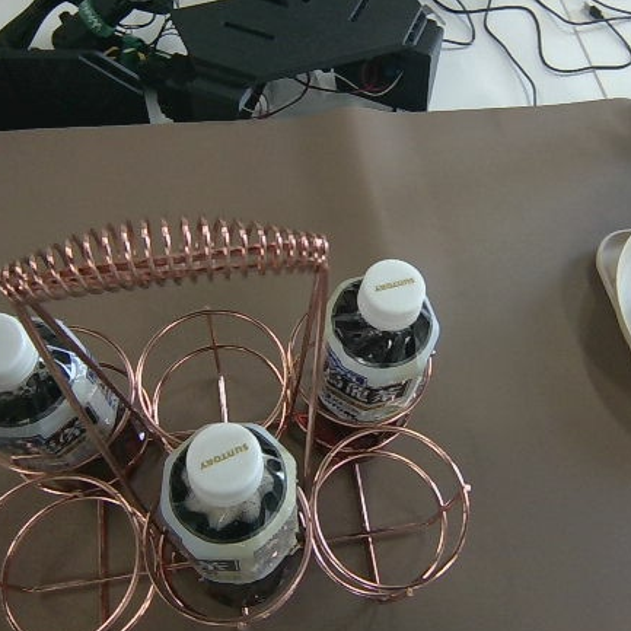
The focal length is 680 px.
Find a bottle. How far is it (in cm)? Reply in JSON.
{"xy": [230, 475], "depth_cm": 27.2}
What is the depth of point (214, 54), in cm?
63.2
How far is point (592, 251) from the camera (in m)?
0.606
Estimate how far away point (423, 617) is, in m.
0.450
